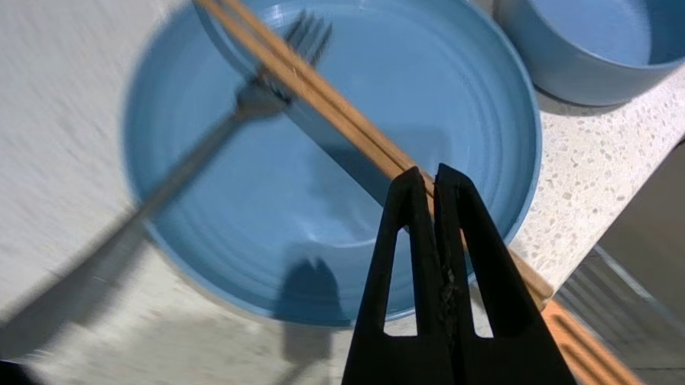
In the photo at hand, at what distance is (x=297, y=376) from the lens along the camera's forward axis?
0.23 metres

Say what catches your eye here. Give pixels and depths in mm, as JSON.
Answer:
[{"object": "fork", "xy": [231, 121], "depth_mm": 265}]

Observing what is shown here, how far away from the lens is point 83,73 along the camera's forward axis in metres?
0.28

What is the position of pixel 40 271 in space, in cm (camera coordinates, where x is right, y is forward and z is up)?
(-14.6, 24.9, -3.9)

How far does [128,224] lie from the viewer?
9.23 inches

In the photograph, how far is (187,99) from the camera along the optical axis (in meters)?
0.27

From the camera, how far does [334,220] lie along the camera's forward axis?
0.809ft

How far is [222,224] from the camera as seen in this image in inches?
9.60

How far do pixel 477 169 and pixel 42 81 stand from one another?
24.0 centimetres

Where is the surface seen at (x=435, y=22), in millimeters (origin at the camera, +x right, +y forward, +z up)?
(53, 280, 97)

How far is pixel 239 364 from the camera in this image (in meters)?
0.23

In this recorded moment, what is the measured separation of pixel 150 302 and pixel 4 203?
9.2 cm

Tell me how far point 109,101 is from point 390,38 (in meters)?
0.16

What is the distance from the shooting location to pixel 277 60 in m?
0.26

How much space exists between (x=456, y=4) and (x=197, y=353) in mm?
226
